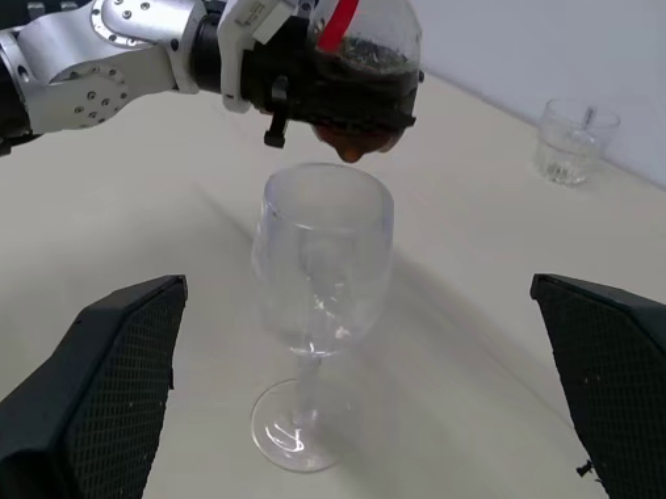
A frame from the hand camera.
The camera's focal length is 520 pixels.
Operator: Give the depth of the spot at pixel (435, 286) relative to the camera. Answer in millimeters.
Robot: Maybe 462mm.
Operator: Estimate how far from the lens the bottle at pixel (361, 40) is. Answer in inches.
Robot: 10.7in from the camera.
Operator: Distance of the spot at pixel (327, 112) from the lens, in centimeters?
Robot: About 30.6cm from the camera.
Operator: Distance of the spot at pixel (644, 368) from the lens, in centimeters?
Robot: That's 7.3cm.
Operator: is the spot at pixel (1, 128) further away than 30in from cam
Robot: Nope
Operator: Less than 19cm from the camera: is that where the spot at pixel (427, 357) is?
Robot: Nope
